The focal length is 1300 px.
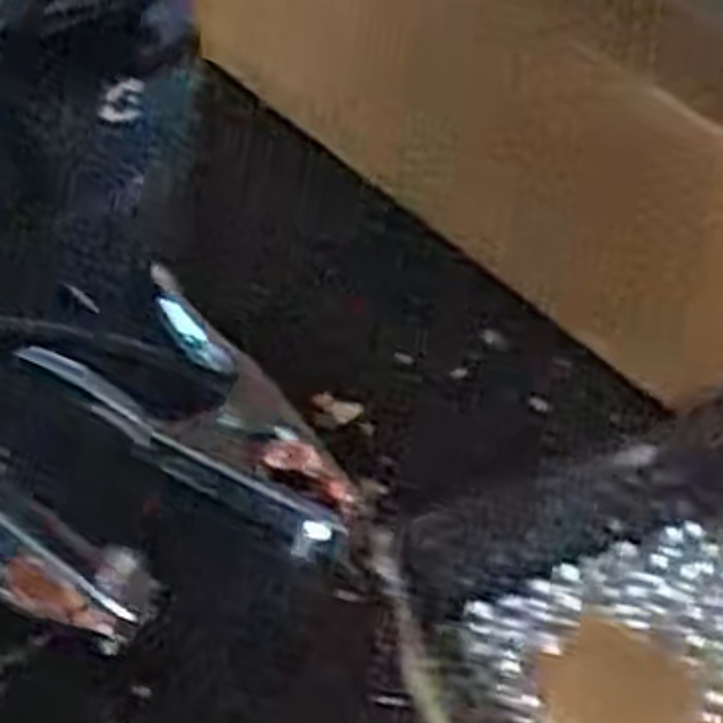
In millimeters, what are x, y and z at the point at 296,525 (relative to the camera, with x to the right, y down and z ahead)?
(-26, 64, 512)

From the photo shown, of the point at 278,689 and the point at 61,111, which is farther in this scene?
the point at 61,111

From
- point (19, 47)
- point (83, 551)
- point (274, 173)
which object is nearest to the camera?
point (83, 551)

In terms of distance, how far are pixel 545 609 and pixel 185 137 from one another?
345 mm

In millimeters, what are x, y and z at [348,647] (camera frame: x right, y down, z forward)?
(-5, 106, 485)

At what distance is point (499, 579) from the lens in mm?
501

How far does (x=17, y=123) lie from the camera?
73.4 cm

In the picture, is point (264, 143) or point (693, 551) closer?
point (693, 551)

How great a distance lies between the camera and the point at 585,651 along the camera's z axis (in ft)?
1.588

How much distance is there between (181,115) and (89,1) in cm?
11.0

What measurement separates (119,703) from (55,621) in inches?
1.55

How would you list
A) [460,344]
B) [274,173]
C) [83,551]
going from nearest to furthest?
1. [83,551]
2. [460,344]
3. [274,173]

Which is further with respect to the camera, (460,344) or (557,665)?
(460,344)

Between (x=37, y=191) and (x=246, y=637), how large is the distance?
12.28 inches

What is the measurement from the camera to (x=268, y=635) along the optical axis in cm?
49.5

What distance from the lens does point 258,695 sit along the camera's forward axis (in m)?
0.480

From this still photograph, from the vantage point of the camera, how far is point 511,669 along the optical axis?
47.8 cm

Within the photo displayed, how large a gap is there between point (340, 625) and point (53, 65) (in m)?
0.424

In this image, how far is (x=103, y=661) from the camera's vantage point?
490 mm

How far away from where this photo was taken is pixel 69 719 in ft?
1.562

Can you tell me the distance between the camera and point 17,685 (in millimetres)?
483

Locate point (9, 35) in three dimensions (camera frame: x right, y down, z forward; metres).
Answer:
(-0.213, -0.197, 0.778)

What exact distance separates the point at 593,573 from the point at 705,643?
0.155 feet
